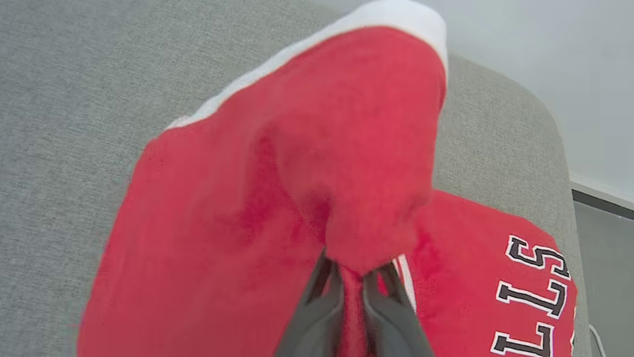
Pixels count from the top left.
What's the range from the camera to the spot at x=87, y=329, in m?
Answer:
0.18
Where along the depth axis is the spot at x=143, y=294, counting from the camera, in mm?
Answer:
170
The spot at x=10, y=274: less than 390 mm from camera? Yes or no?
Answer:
Yes.
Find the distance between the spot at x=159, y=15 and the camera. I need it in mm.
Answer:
291
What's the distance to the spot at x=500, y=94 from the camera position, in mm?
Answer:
367
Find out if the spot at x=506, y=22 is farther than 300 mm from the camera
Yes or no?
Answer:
Yes.
